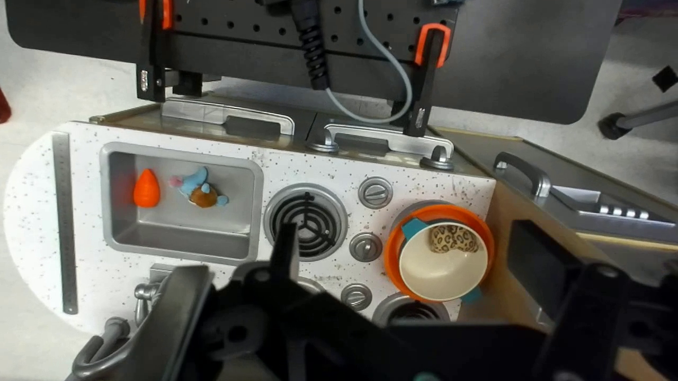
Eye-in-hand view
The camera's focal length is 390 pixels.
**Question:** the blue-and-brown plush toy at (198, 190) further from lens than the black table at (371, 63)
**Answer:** yes

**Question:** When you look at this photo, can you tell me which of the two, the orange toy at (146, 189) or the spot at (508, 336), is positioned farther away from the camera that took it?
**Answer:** the orange toy at (146, 189)

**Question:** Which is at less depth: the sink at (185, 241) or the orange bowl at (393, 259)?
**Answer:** the orange bowl

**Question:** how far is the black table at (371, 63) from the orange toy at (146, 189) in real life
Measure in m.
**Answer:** 0.476 metres

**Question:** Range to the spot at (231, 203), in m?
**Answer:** 0.689 metres

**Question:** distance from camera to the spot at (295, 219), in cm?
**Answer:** 61.9 centimetres

